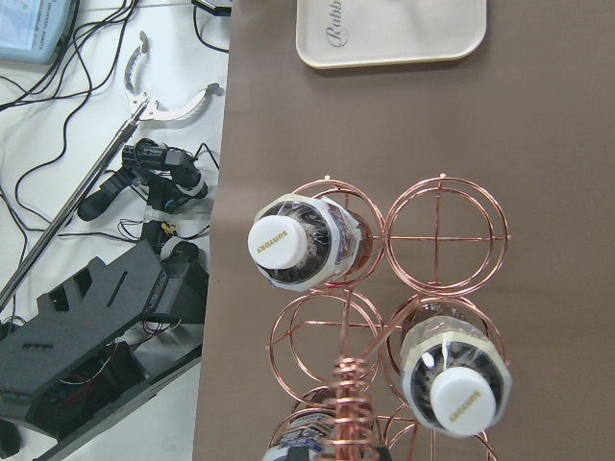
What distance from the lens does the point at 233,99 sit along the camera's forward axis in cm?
58.1

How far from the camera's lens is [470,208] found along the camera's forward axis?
19.93 inches

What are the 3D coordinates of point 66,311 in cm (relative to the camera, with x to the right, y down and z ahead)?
(-31.5, 10.3, 58.3)

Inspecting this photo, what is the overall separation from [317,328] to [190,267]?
0.20 metres

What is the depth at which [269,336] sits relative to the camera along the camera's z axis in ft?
1.81

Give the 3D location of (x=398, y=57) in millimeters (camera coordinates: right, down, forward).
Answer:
(107, -209, 530)

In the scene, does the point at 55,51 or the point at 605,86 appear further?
the point at 55,51

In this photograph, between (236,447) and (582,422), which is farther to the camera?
(236,447)

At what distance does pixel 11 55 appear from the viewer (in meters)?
0.77

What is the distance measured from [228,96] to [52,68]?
0.41 m

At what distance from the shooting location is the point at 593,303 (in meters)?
0.47

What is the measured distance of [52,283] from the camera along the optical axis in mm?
746

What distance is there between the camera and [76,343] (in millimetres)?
542

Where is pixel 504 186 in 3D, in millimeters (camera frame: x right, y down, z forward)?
(220, -52, 499)

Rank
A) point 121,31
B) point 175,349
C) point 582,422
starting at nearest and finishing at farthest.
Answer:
point 582,422
point 175,349
point 121,31

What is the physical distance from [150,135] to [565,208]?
1.967ft

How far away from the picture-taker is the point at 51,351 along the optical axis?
1.798 feet

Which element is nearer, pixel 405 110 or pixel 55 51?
pixel 405 110

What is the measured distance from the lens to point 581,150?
1.581 ft

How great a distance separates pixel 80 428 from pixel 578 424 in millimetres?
576

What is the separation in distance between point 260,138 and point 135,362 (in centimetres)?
39.2

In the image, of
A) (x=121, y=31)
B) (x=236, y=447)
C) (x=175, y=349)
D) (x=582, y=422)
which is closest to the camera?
(x=582, y=422)

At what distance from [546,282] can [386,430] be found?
0.788 ft
